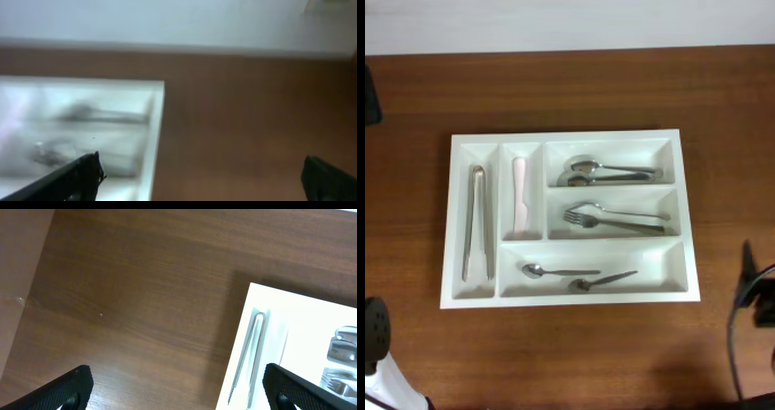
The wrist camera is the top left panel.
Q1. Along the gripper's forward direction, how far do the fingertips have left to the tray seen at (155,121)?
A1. 10.2 inches ahead.

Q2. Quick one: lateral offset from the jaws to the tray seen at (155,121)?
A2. From here, 3.2 inches to the left.

